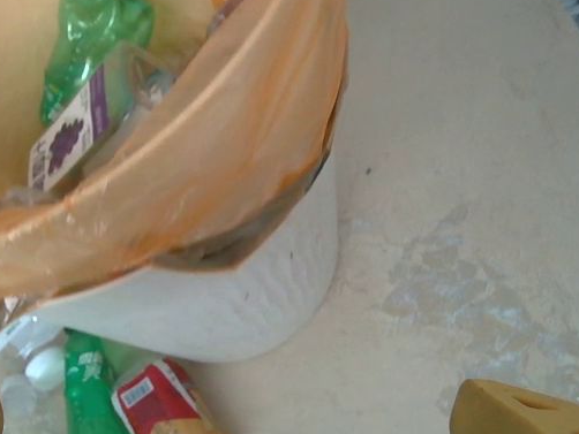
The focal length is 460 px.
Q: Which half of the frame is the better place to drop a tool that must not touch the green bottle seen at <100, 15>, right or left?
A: right
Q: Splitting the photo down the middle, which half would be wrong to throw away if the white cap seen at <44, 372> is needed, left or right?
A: left
